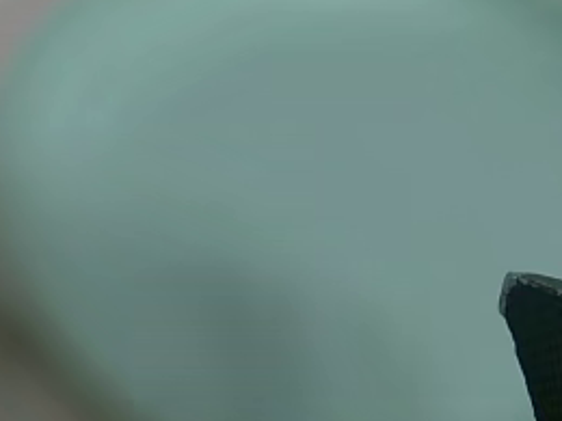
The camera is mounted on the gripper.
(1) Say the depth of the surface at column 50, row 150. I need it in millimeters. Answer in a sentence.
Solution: The surface at column 50, row 150 has a depth from the camera of 201 mm.
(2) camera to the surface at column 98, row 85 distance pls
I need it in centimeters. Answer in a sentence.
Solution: Looking through the camera, the surface at column 98, row 85 is about 22 cm away.
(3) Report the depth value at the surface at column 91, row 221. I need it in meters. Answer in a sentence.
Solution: The z-distance from the camera to the surface at column 91, row 221 is 0.19 m.
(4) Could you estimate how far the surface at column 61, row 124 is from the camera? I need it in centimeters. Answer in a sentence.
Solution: Relative to the camera, the surface at column 61, row 124 sits at a depth of 21 cm.
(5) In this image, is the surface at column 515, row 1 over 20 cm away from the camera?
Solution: Yes
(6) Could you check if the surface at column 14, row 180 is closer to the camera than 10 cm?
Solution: No
